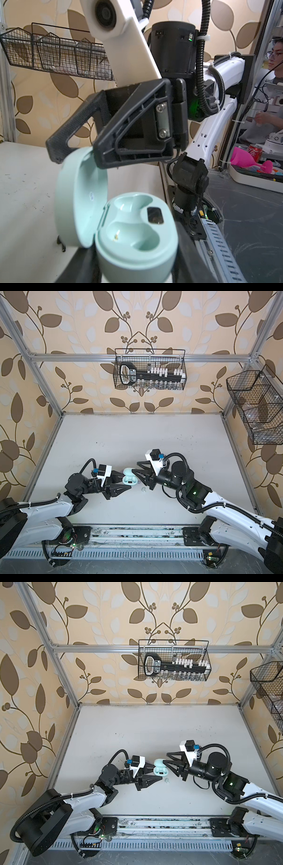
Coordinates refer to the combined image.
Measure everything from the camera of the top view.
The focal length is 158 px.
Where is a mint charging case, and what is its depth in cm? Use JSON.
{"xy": [136, 235], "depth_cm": 7.5}
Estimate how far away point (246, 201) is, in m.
0.547
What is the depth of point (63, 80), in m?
0.693
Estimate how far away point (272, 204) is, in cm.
54.8
